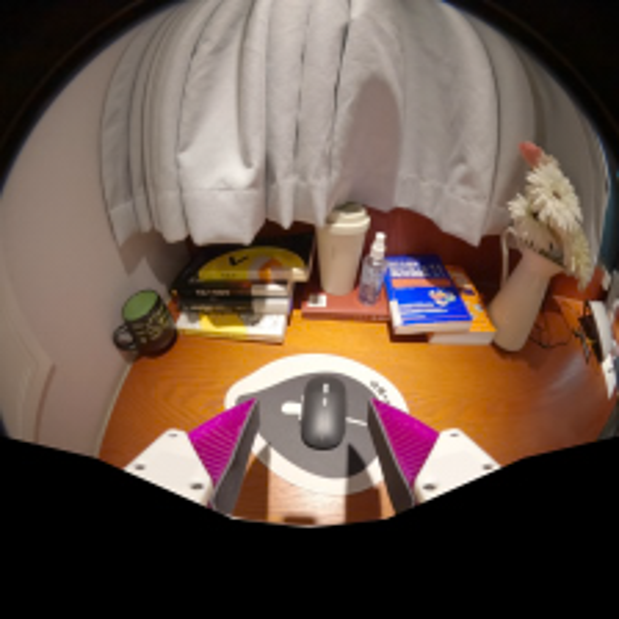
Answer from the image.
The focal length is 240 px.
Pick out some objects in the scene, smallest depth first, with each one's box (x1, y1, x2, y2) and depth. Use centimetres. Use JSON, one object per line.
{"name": "gray mouse pad", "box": [238, 373, 376, 478], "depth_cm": 29.7}
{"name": "black computer mouse", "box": [301, 376, 345, 450], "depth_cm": 30.1}
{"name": "dark green mug", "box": [113, 290, 177, 356], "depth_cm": 33.7}
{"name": "yellow book", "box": [428, 265, 495, 345], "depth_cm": 36.8}
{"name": "white travel cup", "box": [318, 202, 370, 296], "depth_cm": 37.1}
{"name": "clear spray bottle", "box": [359, 232, 387, 304], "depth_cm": 39.0}
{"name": "blue book", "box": [384, 254, 473, 334], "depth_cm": 40.7}
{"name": "yellow book", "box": [177, 310, 287, 343], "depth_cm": 40.8}
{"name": "yellow book", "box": [171, 232, 315, 290], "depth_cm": 43.2}
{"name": "red book", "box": [301, 285, 390, 323], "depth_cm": 45.4}

